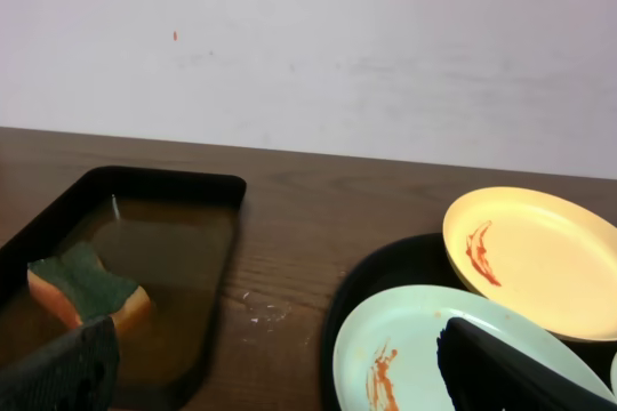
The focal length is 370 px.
**How distant is the sponge at <79, 291> from the gripper fingertips, in m? Format: JSON**
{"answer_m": 0.250}

**Quick sanity check: is the yellow plate at <539, 255> closer than 0.2 m to the end effector tips? Format: JSON**
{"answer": false}

